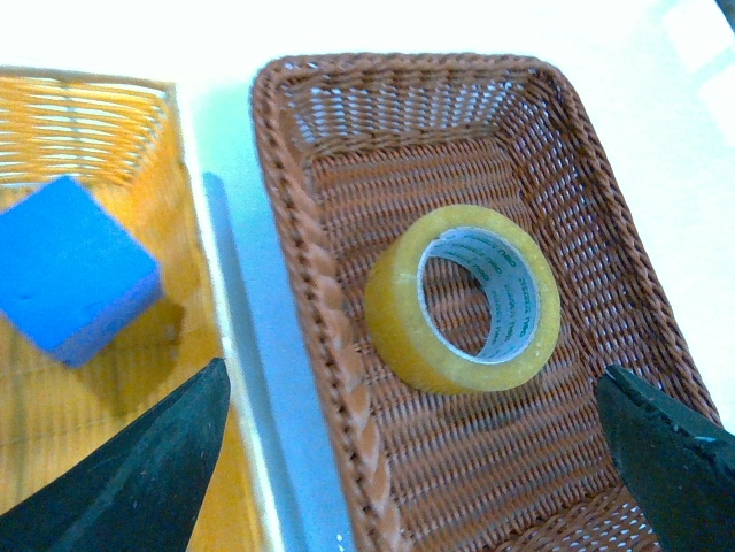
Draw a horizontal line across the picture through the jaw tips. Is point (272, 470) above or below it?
below
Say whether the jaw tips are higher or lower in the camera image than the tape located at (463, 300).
lower
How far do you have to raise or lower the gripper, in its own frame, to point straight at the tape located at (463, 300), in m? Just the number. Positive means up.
-0.104
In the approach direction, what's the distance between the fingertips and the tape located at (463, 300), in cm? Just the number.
19.7
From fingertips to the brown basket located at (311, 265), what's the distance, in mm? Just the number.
142
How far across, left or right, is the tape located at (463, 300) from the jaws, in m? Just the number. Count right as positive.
0.060
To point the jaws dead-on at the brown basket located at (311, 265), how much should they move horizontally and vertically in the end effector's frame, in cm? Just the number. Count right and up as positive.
[-3.7, -4.1]
